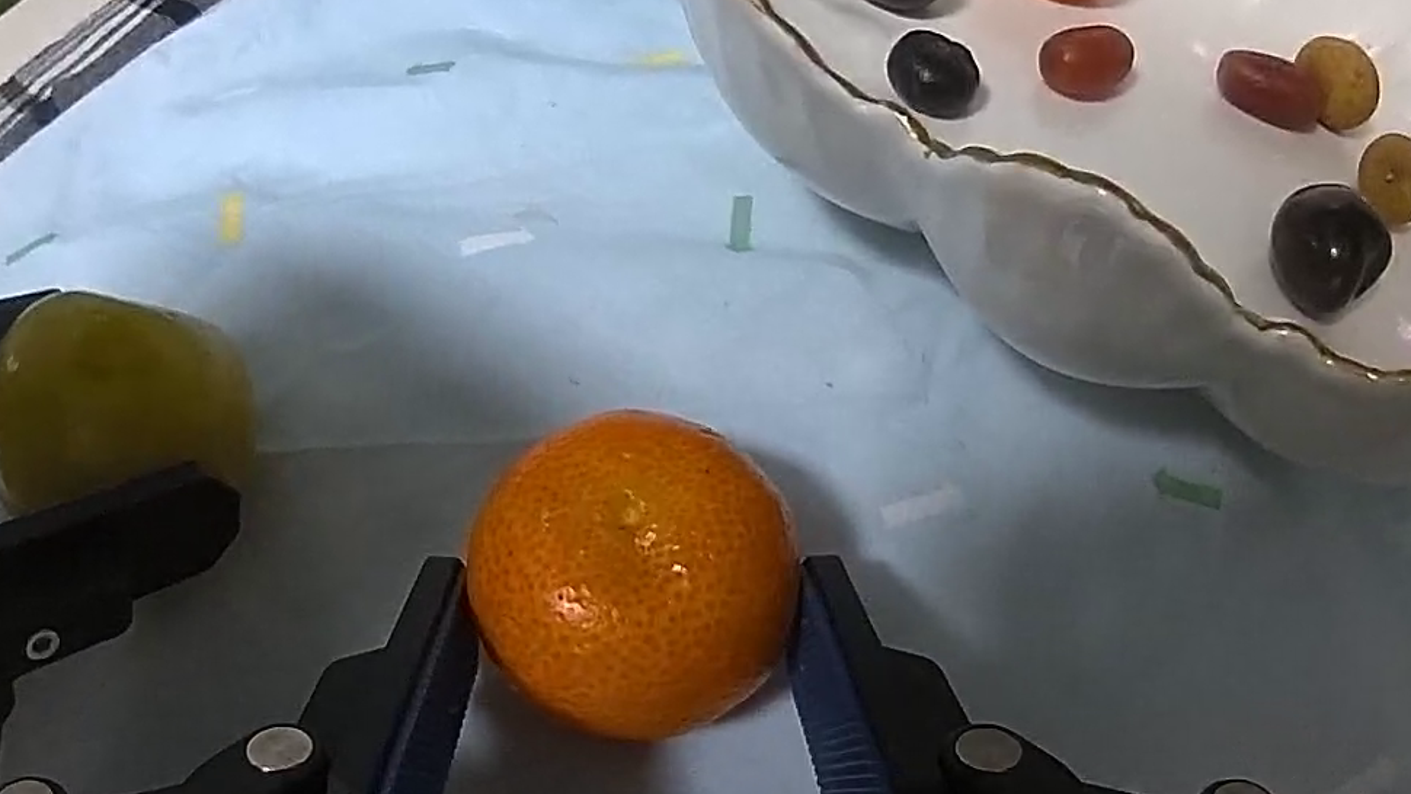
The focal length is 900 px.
Hey, how wide's the large orange at column 630, row 559?
A: 8.5 centimetres
B: 4.3 centimetres
B
What's the distance from my viewpoint to the white scalloped bowl?
A: 4.1 centimetres
B: 6.0 centimetres
C: 8.9 centimetres
C
From where this photo was taken, how far away is the large orange at column 630, row 559?
A: 4.0 centimetres
B: 10.4 centimetres
C: 6.4 centimetres
D: 16.7 centimetres
B
Find the distance between the green fruit and the camera.
A: 11.4 centimetres
B: 6.5 centimetres
A
Distance between the green fruit at column 105, row 389 and the white scalloped bowl at column 1098, row 237 please
A: 13.1 centimetres
B: 25.4 centimetres
A
